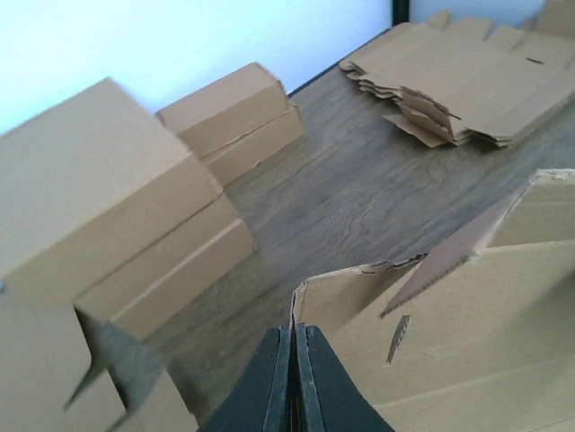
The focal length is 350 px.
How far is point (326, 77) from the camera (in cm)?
68.4
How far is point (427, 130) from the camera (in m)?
0.489
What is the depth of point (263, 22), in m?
0.597
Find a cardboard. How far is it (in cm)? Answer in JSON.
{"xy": [214, 116], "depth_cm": 49.9}
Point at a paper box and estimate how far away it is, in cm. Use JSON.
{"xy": [186, 281], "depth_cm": 41.4}
